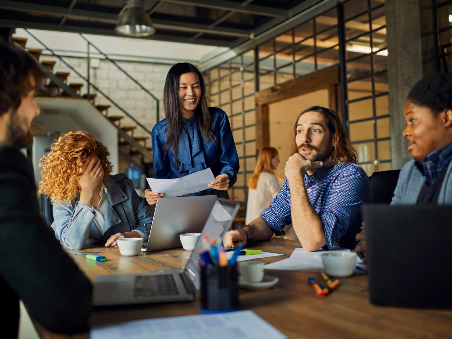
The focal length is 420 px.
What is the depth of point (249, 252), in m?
1.402
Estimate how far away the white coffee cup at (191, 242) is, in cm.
153.1
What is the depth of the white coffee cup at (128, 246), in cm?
143.9
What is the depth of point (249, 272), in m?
0.959
